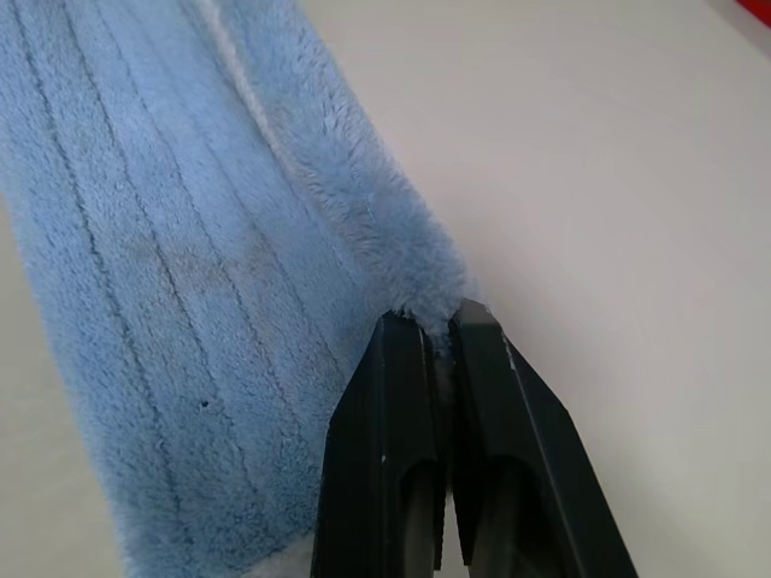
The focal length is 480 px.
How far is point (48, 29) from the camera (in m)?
0.121
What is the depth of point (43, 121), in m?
0.109
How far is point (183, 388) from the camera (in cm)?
8.8
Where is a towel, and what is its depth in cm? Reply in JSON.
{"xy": [221, 229], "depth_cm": 10.5}
